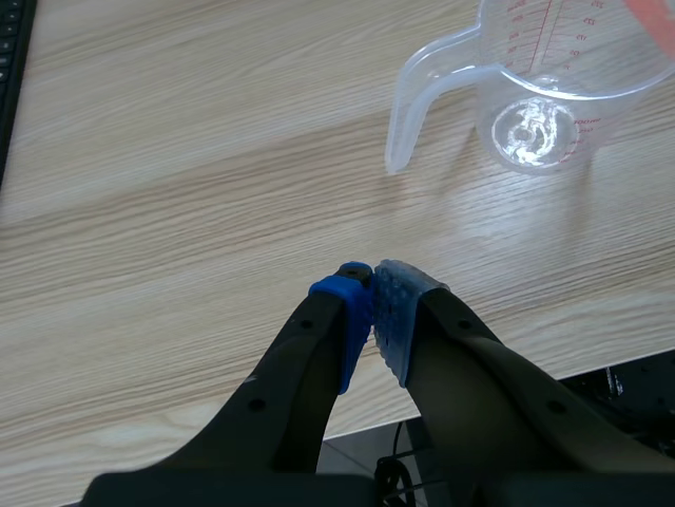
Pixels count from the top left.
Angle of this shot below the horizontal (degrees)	65
